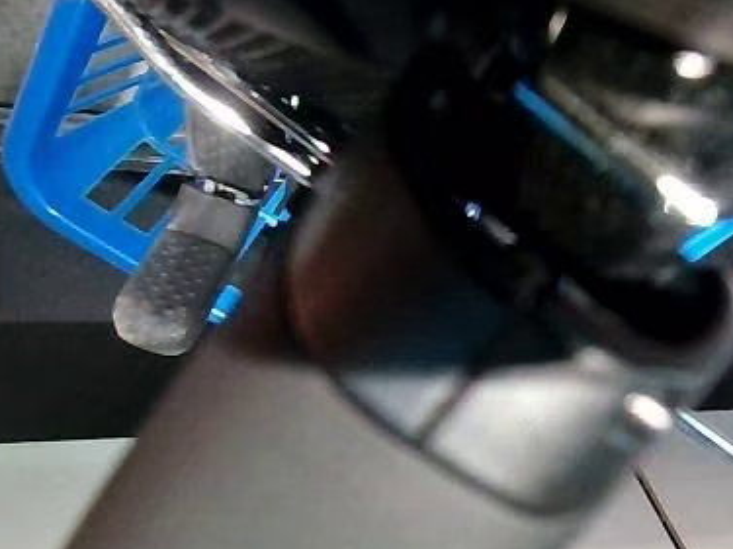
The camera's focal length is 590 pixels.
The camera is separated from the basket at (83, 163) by 296 mm.
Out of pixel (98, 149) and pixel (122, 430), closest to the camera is pixel (98, 149).
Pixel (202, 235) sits 113 mm from the camera.
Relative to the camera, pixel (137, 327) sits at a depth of 109 mm.
